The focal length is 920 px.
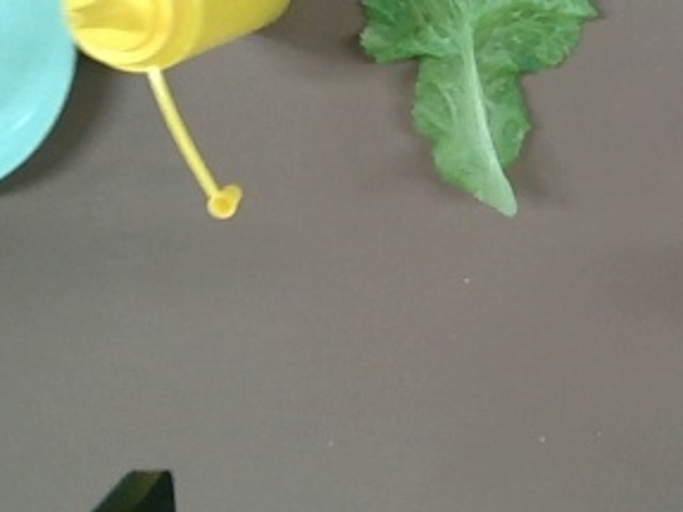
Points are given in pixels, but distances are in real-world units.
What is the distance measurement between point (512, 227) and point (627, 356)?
97mm

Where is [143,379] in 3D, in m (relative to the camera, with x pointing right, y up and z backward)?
(-0.108, -0.068, -0.559)

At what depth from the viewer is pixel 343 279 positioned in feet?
1.679

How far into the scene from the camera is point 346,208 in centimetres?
49.7

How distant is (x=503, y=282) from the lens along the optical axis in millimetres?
494

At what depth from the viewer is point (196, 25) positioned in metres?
0.338

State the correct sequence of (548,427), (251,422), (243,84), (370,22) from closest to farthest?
(370,22) < (243,84) < (548,427) < (251,422)

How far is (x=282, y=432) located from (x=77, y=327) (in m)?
0.128

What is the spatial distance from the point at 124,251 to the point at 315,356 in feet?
0.386

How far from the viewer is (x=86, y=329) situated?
1.818 ft

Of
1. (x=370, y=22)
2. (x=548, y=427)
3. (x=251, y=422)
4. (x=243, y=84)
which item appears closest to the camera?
(x=370, y=22)

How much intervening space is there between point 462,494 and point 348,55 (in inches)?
10.29

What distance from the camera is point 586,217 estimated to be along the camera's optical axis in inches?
18.57

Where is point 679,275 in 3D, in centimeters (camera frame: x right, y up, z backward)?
(17.9, -1.1, -47.3)

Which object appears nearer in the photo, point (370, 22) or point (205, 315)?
point (370, 22)

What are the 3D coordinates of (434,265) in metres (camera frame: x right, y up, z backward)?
(0.050, -0.005, -0.498)

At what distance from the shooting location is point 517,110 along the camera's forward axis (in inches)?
17.58

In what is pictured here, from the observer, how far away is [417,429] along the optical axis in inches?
21.16

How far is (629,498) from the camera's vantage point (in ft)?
1.732

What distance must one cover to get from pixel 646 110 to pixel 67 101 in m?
0.299

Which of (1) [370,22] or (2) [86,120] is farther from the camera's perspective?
(2) [86,120]

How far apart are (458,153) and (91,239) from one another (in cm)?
21.3

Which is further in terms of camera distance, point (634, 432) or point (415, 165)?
point (634, 432)
